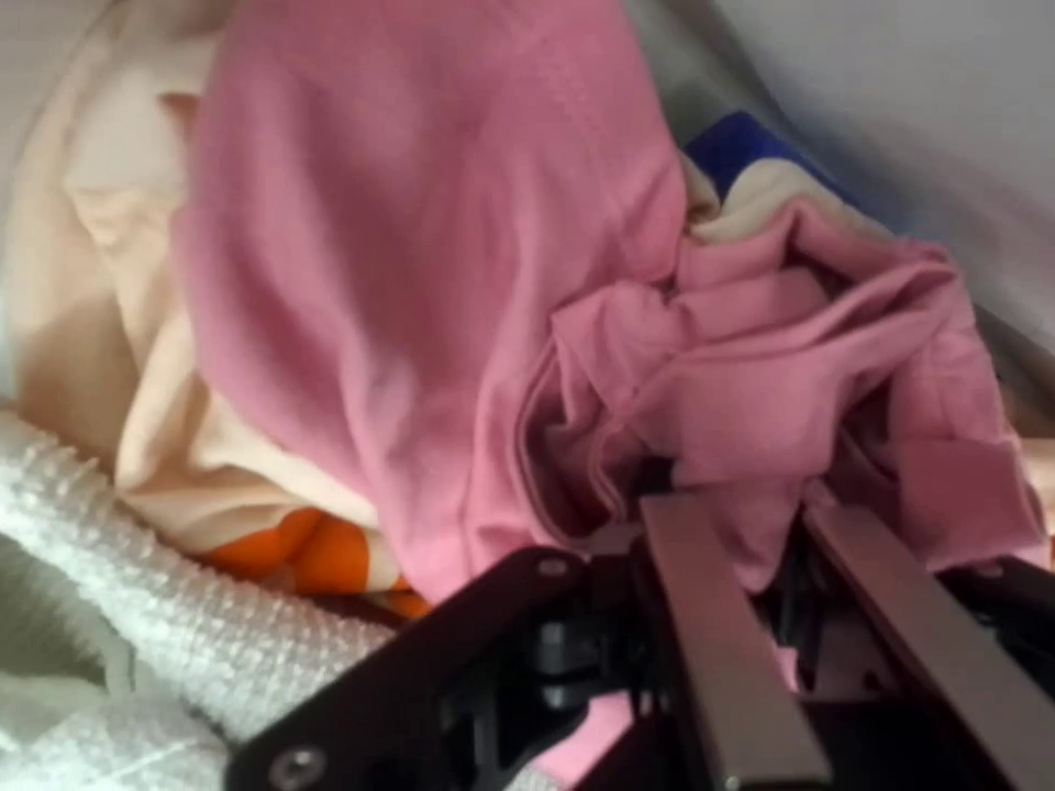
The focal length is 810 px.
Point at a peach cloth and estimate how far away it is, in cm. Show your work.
Position in the image: (233, 498)
Opposite edges: (78, 51), (234, 574)
Span in pixels = √((234 − 78)² + (574 − 51)²) = 546 px
Physical span ≈ 11.0 cm
Depth = focal length × physical span / span in pixels = 810 × 11.0 / 546 = 16.3 cm
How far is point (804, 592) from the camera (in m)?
0.133
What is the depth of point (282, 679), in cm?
16.9
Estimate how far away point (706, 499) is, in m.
0.133
